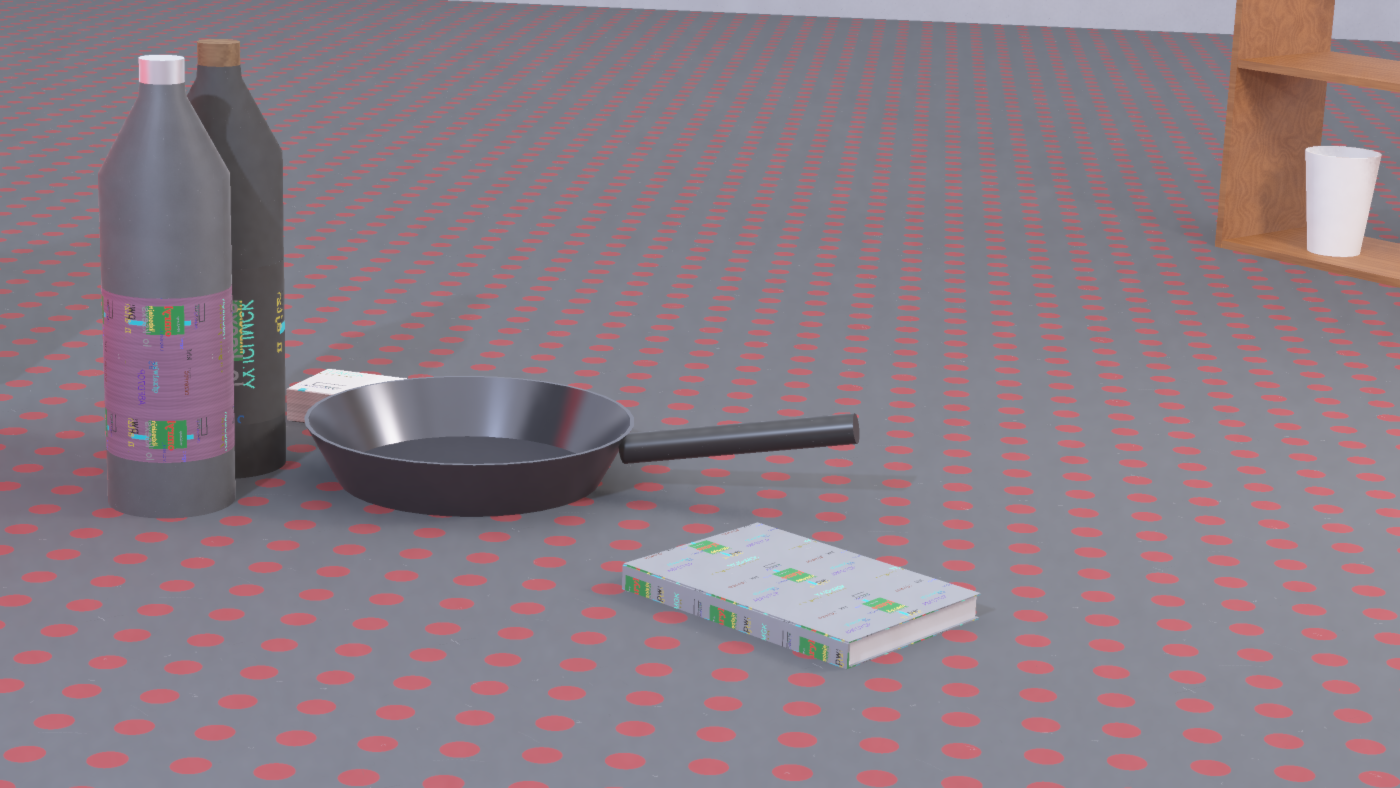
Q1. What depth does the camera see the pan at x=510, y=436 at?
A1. 6.3 feet

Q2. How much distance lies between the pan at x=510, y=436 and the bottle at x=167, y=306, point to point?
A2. 1.1 feet

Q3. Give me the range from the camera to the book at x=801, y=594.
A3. 5.1 feet

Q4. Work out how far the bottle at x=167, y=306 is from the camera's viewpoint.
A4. 5.5 feet

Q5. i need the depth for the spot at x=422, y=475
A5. 5.6 feet

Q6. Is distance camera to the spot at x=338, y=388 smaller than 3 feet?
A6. No

